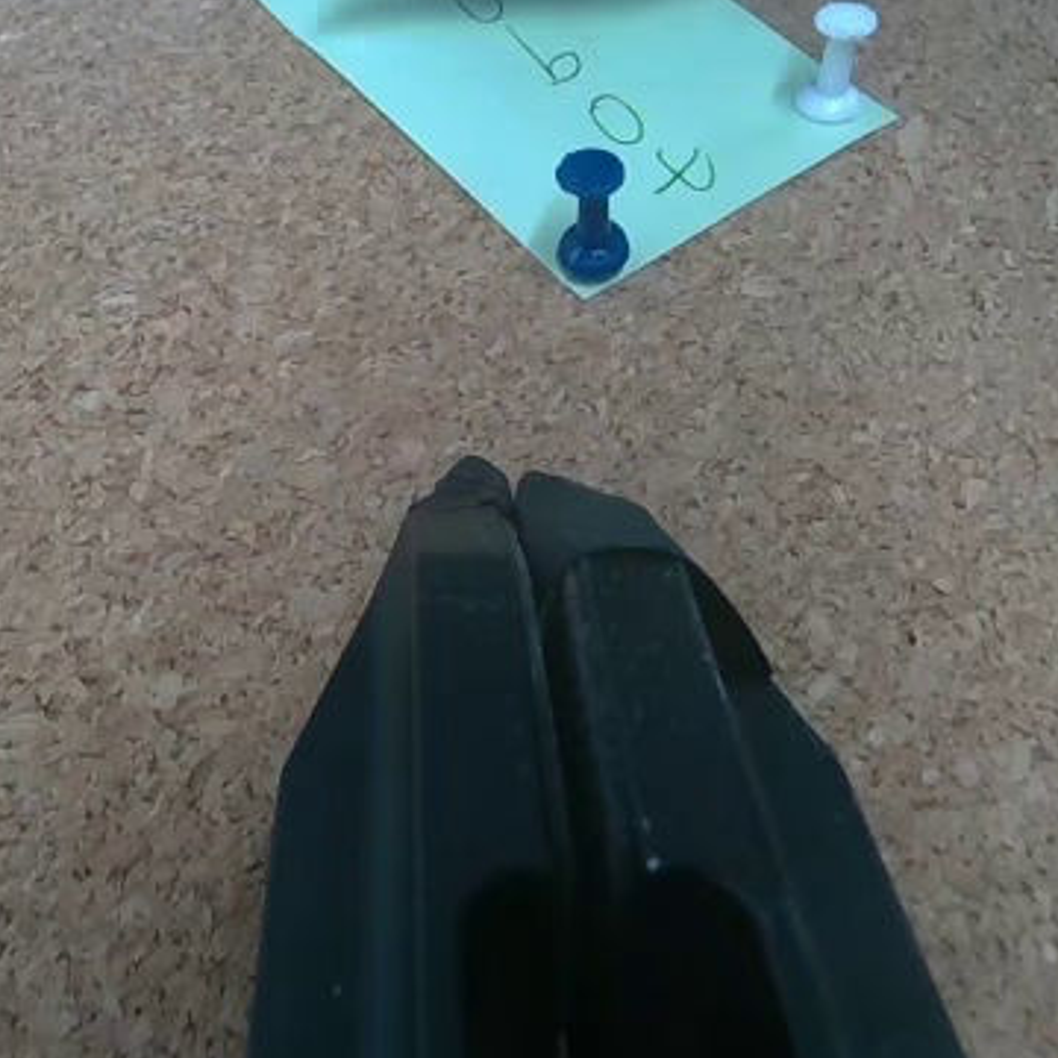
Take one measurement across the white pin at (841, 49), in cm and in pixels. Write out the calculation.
Actual span ≈ 1.4 cm
Opposite edges: (825, 121), (852, 4)
Span in the image = √((852 − 825)² + (121 − 4)²) = 120 px
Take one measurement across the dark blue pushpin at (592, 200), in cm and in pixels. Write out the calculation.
Actual span ≈ 1.5 cm
Opposite edges: (592, 148), (592, 283)
Span in the image = 283 − 148 = 135 px
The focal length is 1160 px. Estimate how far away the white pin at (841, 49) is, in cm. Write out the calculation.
Depth = focal length × actual span / span in the image = 1160 × 1.4 / 120 = 13.5 cm
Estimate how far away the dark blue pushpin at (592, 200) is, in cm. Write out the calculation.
Depth = focal length × actual span / span in the image = 1160 × 1.5 / 135 = 12.9 cm
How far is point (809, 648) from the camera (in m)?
0.101
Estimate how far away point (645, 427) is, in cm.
11.5
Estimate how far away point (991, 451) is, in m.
0.113
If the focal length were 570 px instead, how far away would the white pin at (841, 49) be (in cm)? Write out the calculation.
Depth = focal length × actual span / span in the image = 570 × 1.4 / 120 = 6.7 cm
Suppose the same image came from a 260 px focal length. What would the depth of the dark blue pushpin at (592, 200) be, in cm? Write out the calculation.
Depth = focal length × actual span / span in the image = 260 × 1.5 / 135 = 2.9 cm
